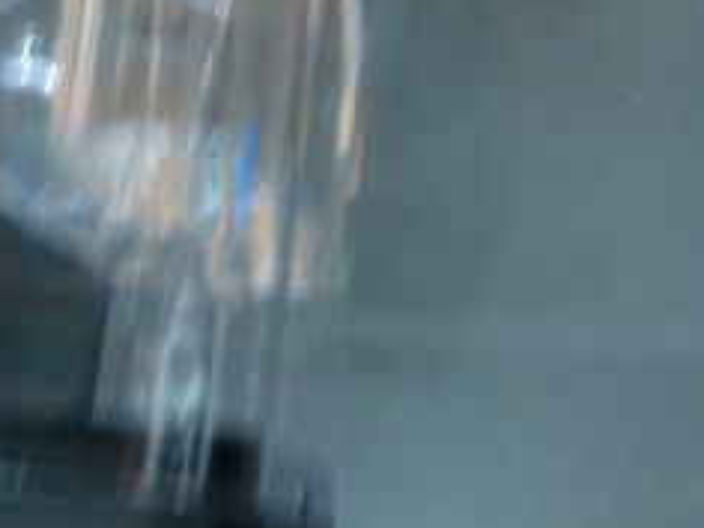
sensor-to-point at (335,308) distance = 38.7 centimeters
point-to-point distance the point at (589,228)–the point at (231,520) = 26.4 centimeters
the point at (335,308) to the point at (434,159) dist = 8.0 centimeters
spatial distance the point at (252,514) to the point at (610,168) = 27.7 centimeters
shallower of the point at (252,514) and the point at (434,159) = the point at (252,514)
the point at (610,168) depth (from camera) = 39.3 centimeters
